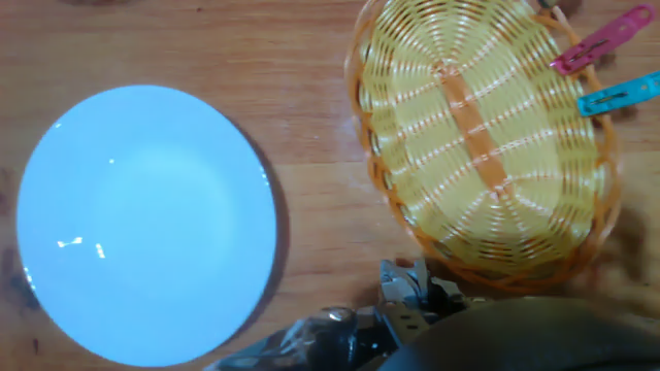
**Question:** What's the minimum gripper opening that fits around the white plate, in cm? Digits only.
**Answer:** 20

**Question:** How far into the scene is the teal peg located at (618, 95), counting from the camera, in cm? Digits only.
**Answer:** 29

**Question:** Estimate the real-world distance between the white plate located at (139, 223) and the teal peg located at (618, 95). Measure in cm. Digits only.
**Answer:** 35

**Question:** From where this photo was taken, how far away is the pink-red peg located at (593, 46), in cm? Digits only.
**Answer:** 28

